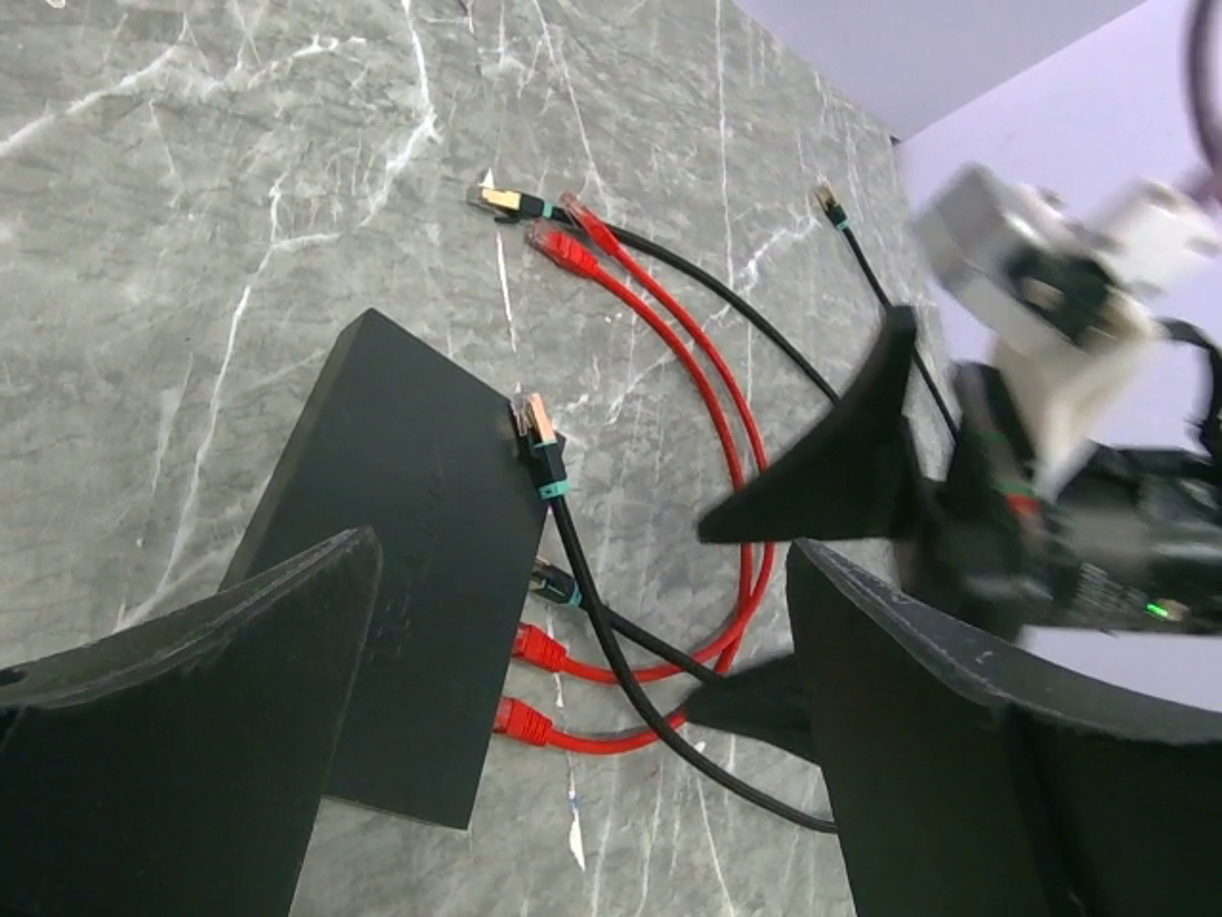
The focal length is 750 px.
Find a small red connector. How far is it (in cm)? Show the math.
Pixel: (569, 256)
Opposite edges: (531, 228), (601, 275)
Apparent size = sqrt((601 - 531)^2 + (275 - 228)^2) = 84 px
Physical size ≈ 4.4 cm
Depth = focal length * physical size / apparent size = 750 * 4.4 / 84 = 39.3 cm
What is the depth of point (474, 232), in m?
0.354
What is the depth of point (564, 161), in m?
0.417
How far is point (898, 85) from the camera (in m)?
0.787
